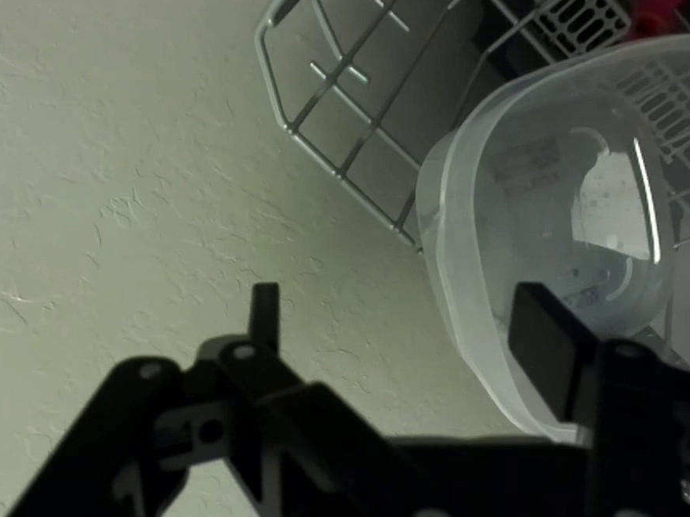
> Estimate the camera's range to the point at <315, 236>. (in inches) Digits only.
17.2
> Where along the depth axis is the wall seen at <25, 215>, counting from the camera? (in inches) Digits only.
12.3
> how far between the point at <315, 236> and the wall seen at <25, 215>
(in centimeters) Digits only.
20.1
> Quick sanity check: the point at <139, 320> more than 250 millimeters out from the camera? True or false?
True.
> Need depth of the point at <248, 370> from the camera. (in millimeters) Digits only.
114
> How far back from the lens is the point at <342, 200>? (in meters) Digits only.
0.468
